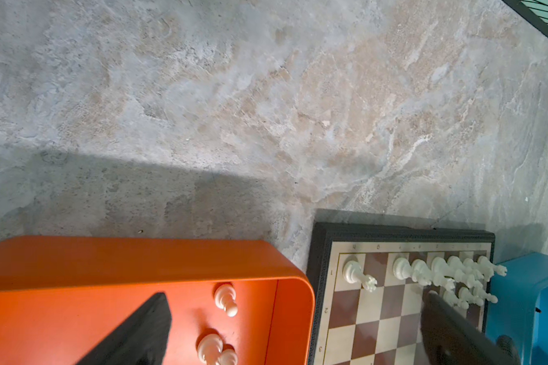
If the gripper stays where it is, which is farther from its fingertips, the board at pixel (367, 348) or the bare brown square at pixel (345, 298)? board
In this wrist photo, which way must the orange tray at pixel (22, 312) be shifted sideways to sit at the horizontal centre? right
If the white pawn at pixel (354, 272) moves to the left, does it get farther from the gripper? No.
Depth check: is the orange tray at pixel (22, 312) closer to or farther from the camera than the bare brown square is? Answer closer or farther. closer
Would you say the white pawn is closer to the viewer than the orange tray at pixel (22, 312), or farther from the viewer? farther
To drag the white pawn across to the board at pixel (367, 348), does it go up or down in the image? down
